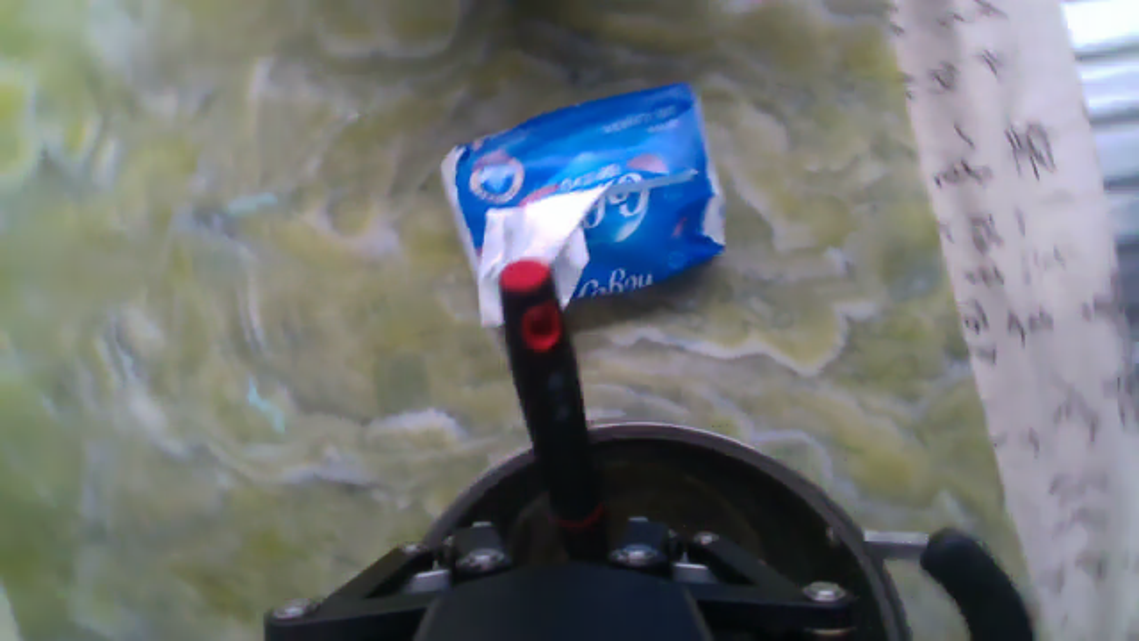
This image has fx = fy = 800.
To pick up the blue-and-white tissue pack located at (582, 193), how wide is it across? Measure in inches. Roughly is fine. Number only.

6

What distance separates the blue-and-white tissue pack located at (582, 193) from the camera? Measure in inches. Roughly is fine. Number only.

17

